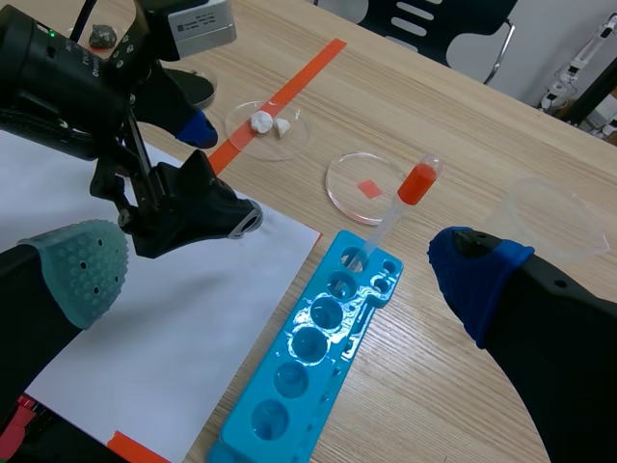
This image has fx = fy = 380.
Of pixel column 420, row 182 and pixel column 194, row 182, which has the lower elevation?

pixel column 194, row 182

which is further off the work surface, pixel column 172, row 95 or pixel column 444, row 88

pixel column 172, row 95

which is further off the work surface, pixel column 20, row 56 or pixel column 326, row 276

pixel column 20, row 56

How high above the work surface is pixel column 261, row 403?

69mm

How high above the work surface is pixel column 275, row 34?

0mm

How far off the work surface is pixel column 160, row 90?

90mm

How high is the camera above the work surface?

287mm

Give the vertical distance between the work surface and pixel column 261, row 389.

69mm

